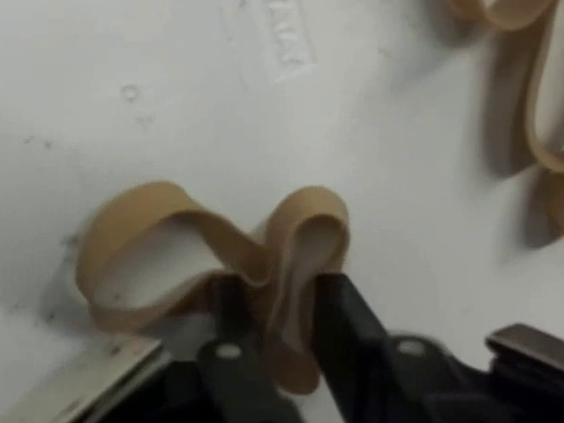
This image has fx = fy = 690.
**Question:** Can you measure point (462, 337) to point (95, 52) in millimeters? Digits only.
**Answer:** 125

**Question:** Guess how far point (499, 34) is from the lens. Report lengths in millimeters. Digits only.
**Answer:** 155

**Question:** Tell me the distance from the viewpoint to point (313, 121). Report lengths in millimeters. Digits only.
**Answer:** 154

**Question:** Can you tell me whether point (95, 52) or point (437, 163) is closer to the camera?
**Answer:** point (95, 52)

